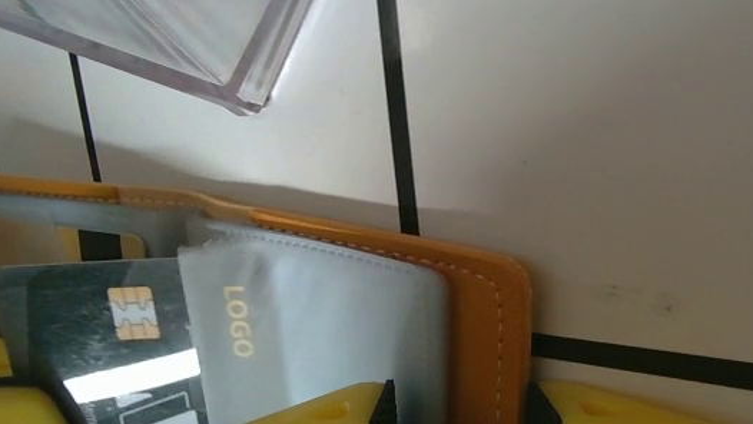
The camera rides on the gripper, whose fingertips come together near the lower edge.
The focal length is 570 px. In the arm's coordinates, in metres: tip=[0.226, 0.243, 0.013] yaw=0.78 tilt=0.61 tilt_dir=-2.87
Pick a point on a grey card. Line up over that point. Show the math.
Grey card: pixel (324, 324)
Where the gripper would land: (464, 409)
Offset right in the picture ≈ -0.026 m
Offset up in the picture ≈ 0.013 m
Picture right, in the arm's axes = (cos(yaw), sin(yaw)) = (cos(0.78), sin(0.78)) = (0.711, 0.703)
Picture up, in the arm's axes = (-sin(yaw), cos(yaw)) = (-0.703, 0.711)
Move = offset right * picture right + offset up * picture up = -0.026 * (0.711, 0.703) + 0.013 * (-0.703, 0.711) = (-0.028, -0.009) m
Goal = tip + move = (0.226, 0.243) + (-0.028, -0.009) = (0.198, 0.234) m
Distance to move = sqrt((-0.028)^2 + (-0.009)^2) = 0.029 m
Lined up before moving (within 0.02 m)? 0.029 >= 0.02, so no
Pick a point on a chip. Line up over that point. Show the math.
Chip: pixel (135, 314)
Where the gripper would land: (464, 409)
Offset right in the picture ≈ -0.065 m
Offset up in the picture ≈ 0.010 m
Picture right, in the arm's axes = (cos(yaw), sin(yaw)) = (cos(0.78), sin(0.78)) = (0.711, 0.703)
Picture up, in the arm's axes = (-sin(yaw), cos(yaw)) = (-0.703, 0.711)
Move = offset right * picture right + offset up * picture up = -0.065 * (0.711, 0.703) + 0.010 * (-0.703, 0.711) = (-0.053, -0.039) m
Goal = tip + move = (0.226, 0.243) + (-0.053, -0.039) = (0.173, 0.204) m
Distance to move = sqrt((-0.053)^2 + (-0.039)^2) = 0.066 m
Lined up before moving (within 0.02 m)? 0.066 >= 0.02, so no
